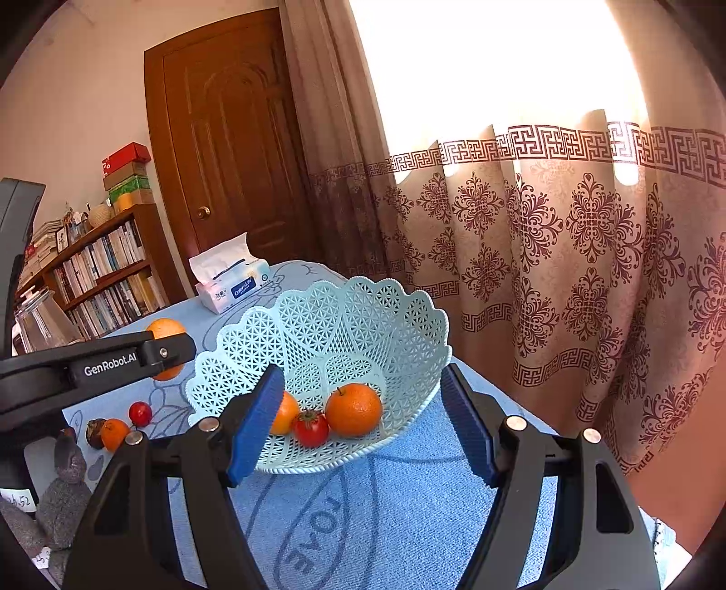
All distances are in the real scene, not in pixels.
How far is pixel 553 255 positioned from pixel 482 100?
0.366 m

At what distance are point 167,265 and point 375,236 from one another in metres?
1.038

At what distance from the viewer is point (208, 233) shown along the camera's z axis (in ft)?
4.164

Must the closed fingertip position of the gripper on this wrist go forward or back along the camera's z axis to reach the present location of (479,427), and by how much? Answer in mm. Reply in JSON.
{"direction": "back", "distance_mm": 56}

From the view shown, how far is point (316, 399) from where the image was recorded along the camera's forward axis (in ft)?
0.741

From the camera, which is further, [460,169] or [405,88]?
[405,88]

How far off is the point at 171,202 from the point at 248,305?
118.6cm

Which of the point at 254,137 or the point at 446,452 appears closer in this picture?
the point at 446,452

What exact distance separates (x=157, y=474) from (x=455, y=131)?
63.6cm

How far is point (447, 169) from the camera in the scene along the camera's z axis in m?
0.522

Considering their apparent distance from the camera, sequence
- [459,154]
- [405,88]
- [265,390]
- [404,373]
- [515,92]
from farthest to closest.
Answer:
1. [405,88]
2. [459,154]
3. [515,92]
4. [404,373]
5. [265,390]

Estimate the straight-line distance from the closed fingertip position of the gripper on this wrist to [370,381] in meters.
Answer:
0.111

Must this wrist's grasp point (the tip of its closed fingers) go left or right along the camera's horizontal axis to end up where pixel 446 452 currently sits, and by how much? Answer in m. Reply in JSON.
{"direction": "right", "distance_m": 0.055}

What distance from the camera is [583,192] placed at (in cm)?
30.6

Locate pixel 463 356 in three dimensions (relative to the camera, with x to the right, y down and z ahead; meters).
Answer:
(0.274, 0.156, 0.698)

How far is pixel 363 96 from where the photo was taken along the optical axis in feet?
2.772

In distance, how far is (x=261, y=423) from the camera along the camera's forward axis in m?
0.086

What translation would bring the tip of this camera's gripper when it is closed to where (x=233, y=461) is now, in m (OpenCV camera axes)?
(-0.036, 0.008, -0.068)

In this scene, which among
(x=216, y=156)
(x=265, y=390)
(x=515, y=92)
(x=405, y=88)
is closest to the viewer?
(x=265, y=390)

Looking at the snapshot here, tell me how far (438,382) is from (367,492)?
0.082m

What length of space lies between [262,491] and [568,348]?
1.799 feet

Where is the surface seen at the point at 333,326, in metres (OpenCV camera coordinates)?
(-0.029, 0.031, 0.294)

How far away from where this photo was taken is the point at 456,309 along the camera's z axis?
838 millimetres

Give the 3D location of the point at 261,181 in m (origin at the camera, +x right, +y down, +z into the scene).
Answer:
(-0.506, -0.593, 1.277)

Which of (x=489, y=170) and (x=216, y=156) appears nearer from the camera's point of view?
(x=489, y=170)

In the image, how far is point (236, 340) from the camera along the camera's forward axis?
0.855ft

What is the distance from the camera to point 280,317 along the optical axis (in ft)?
0.965
